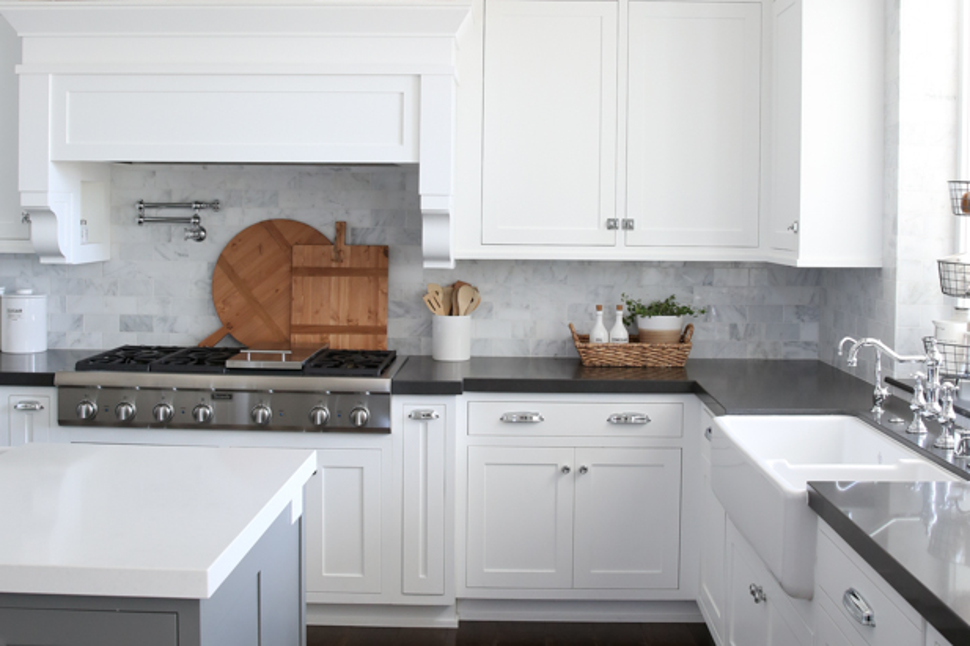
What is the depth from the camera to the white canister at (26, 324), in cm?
360.4
